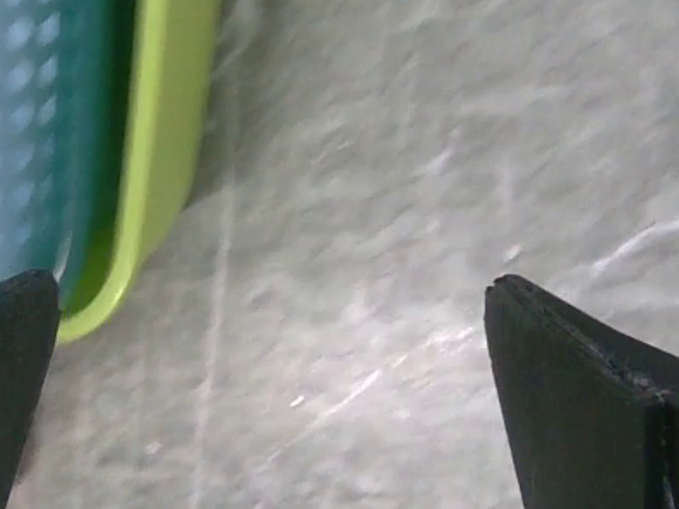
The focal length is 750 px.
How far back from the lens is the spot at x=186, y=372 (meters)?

about 0.383 meters

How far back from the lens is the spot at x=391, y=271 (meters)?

about 0.324 meters

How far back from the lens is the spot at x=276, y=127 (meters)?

about 0.323 meters

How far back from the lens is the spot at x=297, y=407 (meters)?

about 0.363 meters

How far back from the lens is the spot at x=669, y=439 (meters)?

about 0.080 meters

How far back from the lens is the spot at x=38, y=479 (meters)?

about 0.451 meters

